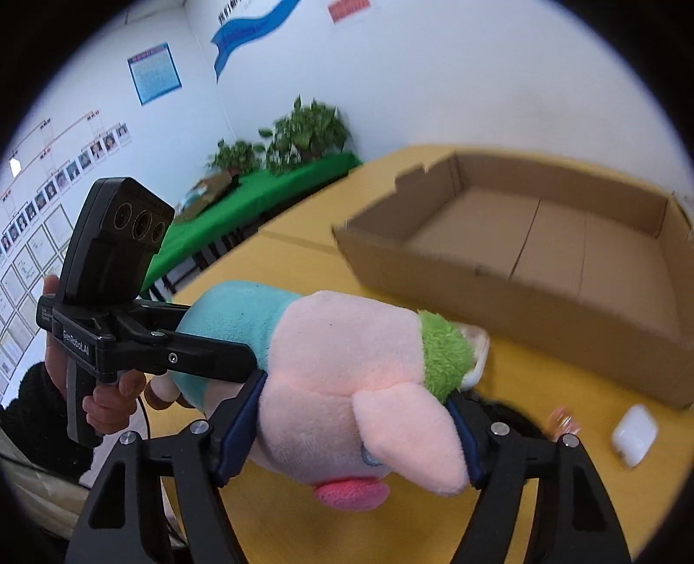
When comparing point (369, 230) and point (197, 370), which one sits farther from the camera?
point (369, 230)

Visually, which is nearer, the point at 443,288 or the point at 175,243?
the point at 443,288

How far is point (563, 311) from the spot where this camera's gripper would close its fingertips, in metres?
0.160

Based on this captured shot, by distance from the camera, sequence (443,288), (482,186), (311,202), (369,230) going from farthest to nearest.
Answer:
(311,202)
(482,186)
(369,230)
(443,288)

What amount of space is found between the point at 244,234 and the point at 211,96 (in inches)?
62.97

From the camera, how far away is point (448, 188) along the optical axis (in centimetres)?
40.0

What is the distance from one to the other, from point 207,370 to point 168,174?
2213 millimetres

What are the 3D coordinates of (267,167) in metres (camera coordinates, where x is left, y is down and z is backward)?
(0.392, -0.631, -1.112)

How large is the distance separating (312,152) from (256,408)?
3.939ft

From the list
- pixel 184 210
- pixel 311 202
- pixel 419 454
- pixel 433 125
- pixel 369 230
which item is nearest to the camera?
pixel 419 454

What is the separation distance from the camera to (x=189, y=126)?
1477mm

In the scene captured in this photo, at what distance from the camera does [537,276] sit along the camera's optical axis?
10.09 inches

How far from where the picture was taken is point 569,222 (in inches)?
12.10

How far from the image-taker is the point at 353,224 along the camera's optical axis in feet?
0.974

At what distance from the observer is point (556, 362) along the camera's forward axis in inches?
7.14

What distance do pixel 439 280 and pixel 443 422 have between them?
0.579 feet

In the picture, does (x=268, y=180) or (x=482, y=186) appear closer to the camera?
(x=482, y=186)

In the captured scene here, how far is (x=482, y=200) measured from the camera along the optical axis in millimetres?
416

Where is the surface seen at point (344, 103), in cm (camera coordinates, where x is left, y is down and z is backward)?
(2.7, -99.5, -107.7)

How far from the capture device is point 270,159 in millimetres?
1078

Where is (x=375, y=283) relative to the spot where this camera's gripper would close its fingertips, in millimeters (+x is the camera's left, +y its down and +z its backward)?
(-29, -56, -186)

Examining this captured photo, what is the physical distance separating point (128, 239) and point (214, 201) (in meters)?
1.271

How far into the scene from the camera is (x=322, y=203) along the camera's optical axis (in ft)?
2.172

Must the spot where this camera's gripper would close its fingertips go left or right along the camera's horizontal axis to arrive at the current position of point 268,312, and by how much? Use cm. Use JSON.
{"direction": "left", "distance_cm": 3.8}

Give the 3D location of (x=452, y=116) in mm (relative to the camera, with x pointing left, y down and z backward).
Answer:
(-395, -703, -789)

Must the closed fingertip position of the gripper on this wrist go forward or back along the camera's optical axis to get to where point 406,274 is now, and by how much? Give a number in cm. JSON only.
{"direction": "forward", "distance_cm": 13.1}

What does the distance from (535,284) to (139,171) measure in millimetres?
2321
